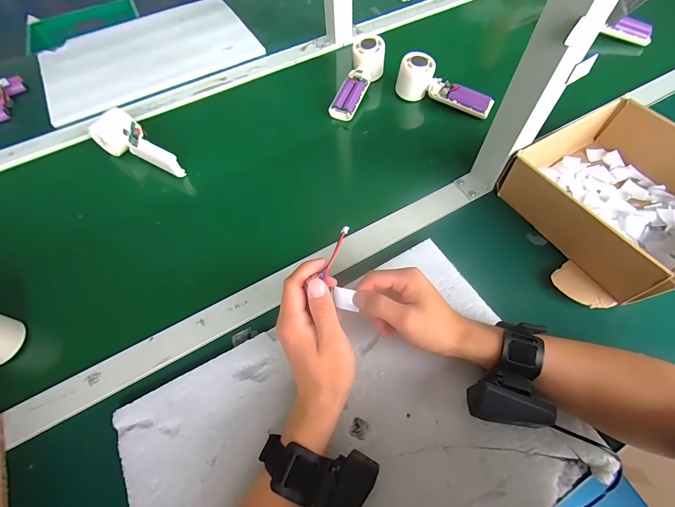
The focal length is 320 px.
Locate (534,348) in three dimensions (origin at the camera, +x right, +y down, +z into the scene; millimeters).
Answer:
(177, 85, 289)

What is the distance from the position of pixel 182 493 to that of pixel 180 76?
67.6 cm

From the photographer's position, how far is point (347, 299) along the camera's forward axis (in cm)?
31.6

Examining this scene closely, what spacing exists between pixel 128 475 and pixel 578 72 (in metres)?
0.61

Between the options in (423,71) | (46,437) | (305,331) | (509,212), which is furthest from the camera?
(423,71)

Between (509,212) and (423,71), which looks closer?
(509,212)

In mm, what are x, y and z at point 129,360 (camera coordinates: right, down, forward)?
(-234, 120, 364)

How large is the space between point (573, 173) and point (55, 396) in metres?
0.70

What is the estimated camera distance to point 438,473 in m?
0.30

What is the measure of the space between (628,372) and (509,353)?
3.86 inches

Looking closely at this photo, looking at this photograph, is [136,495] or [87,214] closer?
[136,495]

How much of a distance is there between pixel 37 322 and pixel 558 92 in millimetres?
770

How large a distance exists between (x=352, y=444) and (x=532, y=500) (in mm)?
163

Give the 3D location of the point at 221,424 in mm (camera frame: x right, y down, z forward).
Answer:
(-116, 170, 322)

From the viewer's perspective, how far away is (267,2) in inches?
30.39

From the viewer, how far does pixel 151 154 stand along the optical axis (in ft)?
1.57

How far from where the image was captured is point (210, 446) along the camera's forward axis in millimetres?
312

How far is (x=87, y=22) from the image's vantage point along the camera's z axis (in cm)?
150.0

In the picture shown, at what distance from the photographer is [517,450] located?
0.30m

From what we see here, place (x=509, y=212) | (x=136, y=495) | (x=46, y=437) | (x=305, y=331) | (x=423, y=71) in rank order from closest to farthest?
(x=305, y=331)
(x=136, y=495)
(x=46, y=437)
(x=509, y=212)
(x=423, y=71)

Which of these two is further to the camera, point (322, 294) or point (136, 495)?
point (136, 495)

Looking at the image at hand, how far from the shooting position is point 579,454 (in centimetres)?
30.1

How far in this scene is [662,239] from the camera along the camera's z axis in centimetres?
39.5
